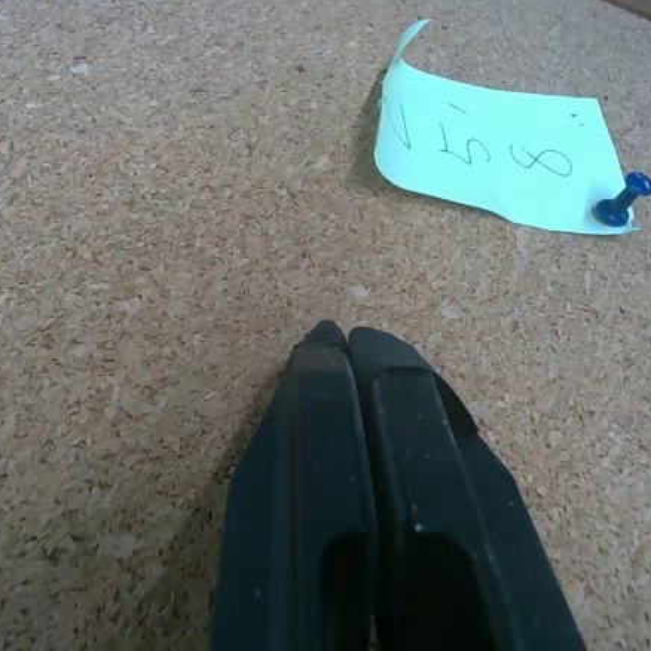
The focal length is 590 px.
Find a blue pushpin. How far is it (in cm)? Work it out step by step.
Position in the image: (626, 204)
Edge pixels: (603, 222), (648, 177)
Apparent span = √((648 − 603)² + (222 − 177)²) = 64 px
Real span ≈ 1.4 cm
Depth = focal length × real span ÷ apparent span = 590 × 1.4 ÷ 64 = 12.9 cm
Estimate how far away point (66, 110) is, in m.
0.130
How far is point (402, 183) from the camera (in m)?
0.138
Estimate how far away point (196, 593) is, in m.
0.082
